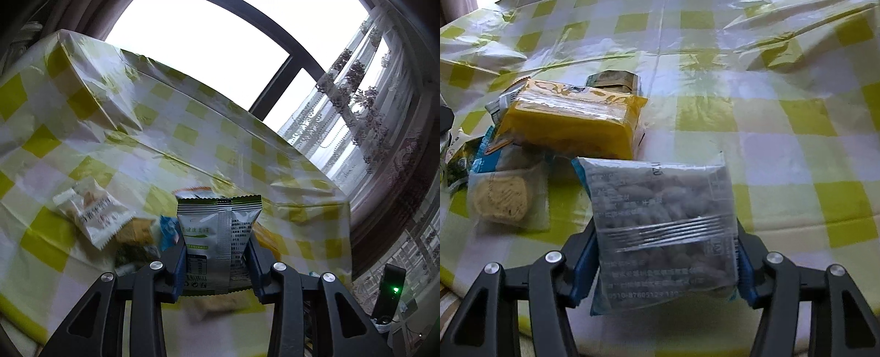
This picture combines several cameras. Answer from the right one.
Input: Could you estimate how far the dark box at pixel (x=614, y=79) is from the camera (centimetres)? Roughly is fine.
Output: 23 centimetres
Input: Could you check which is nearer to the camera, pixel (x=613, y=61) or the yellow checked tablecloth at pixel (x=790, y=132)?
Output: the yellow checked tablecloth at pixel (x=790, y=132)
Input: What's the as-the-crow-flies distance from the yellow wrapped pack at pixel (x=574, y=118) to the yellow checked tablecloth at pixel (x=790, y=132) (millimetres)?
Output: 186 millimetres
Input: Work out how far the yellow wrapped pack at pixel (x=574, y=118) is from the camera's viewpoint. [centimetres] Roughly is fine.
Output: 15 centimetres
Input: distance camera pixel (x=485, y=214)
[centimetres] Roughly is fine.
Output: 14 centimetres
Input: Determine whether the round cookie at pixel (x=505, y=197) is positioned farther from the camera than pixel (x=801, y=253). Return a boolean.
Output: true
